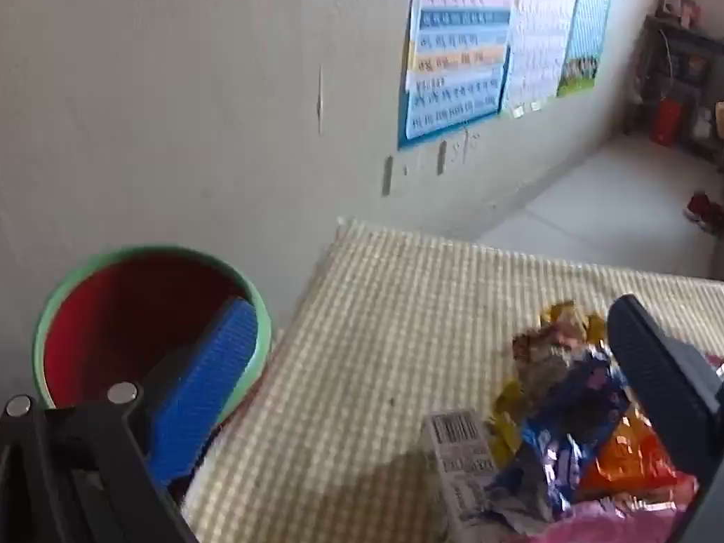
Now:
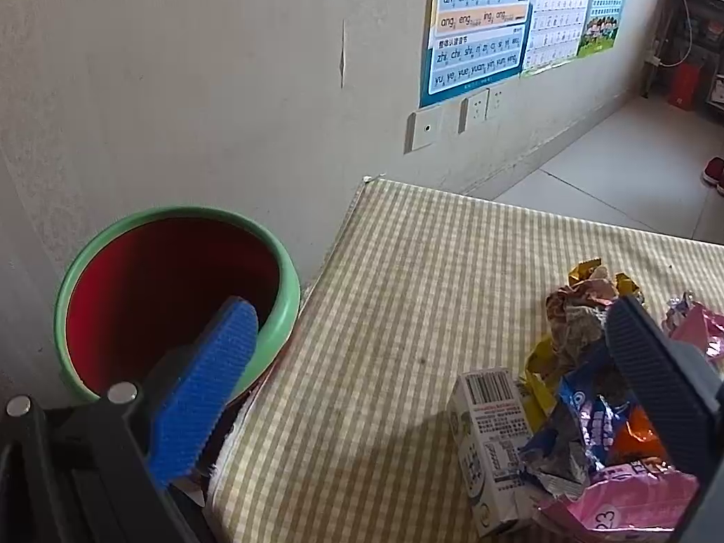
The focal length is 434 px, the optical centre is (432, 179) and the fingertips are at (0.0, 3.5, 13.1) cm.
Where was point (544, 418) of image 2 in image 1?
[511, 457]
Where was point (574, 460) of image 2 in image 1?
[541, 498]
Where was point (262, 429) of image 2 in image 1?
[232, 465]
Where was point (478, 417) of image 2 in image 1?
[443, 457]
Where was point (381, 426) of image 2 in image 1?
[349, 465]
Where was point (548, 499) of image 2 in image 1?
[514, 536]
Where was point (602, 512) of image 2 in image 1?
out of view
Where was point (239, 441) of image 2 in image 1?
[209, 475]
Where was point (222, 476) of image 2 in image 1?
[192, 508]
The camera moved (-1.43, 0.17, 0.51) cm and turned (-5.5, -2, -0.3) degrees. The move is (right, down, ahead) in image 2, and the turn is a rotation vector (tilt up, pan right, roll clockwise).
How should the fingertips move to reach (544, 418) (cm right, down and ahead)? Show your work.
Same point in image 1: (511, 457)
Lens distortion: too large to triangulate
Estimated depth ≈ 25.6 cm
Right of the camera ≈ 7.7 cm
Down from the camera ≈ 16.3 cm
From the fingertips = (right, down, depth) − fingertips = (7.7, 16.3, 25.6) − (0.0, 3.5, 13.1) = (7.7, 12.8, 12.5) cm
Between the fingers? no
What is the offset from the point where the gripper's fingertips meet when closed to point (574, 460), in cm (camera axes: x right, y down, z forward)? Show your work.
Same point in image 1: (541, 498)
Lens distortion: too large to triangulate
Estimated depth ≈ 19.1 cm
Right of the camera ≈ 7.8 cm
Down from the camera ≈ 15.4 cm
From the fingertips = (right, down, depth) − fingertips = (7.8, 15.4, 19.1) − (0.0, 3.5, 13.1) = (7.8, 11.9, 6.0) cm
Between the fingers? no
